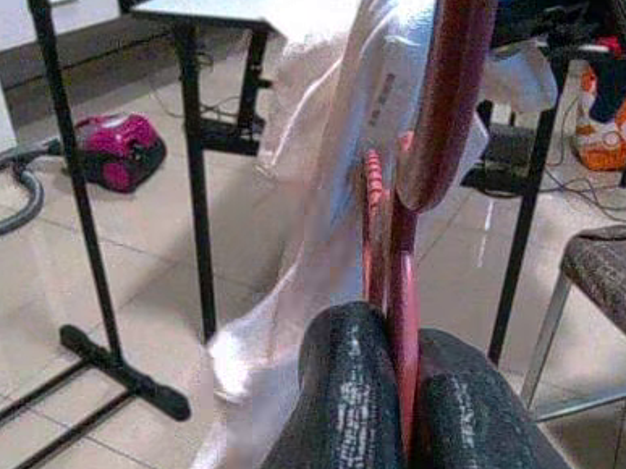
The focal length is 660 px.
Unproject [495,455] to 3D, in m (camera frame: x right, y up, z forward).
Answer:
(0.018, -0.022, 0.062)

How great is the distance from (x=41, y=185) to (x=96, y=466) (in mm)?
970

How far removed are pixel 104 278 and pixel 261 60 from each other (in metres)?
0.450

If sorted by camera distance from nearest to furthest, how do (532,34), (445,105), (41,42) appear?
(445,105), (532,34), (41,42)

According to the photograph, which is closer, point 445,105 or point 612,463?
point 445,105

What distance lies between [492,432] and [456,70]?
0.036 m

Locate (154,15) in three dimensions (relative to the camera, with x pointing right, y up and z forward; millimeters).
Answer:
(-225, 312, 980)

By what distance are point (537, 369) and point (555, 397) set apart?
0.184 metres

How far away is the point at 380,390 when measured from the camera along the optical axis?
0.227 feet

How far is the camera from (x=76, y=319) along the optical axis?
1.370m

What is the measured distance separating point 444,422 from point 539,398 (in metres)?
1.290

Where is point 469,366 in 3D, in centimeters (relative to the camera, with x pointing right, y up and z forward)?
(1.9, -1.6, 7.6)

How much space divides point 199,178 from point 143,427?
44.5 centimetres

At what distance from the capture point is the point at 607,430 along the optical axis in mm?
1169

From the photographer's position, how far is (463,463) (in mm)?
61

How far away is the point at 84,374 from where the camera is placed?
124.0cm

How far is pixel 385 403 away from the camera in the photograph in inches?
2.67

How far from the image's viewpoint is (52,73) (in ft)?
3.120

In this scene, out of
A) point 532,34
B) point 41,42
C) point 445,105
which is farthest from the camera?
point 41,42

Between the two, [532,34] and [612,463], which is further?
[612,463]

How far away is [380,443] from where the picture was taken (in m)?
0.062

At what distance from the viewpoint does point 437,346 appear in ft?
0.262
